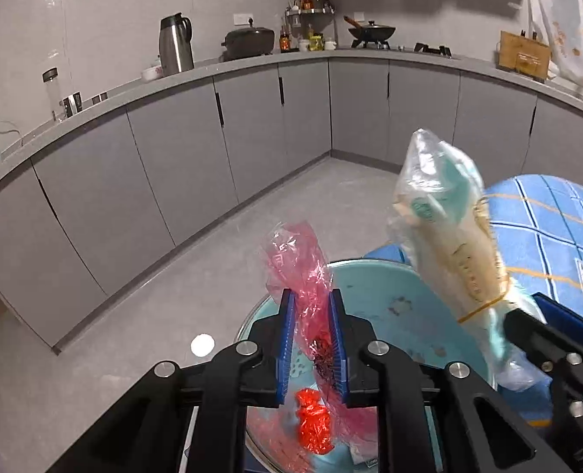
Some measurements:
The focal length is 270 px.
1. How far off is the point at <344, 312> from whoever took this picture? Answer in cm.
9.9 centimetres.
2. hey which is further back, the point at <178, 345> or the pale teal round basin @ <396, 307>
The point at <178, 345>.
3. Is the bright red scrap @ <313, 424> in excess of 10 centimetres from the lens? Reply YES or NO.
YES.
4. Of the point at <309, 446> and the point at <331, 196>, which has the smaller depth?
The point at <309, 446>.
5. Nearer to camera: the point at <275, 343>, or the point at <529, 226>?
The point at <275, 343>.
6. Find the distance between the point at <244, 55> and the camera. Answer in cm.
126.3 centimetres.
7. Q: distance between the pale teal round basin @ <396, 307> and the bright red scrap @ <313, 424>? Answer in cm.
19.4 centimetres.
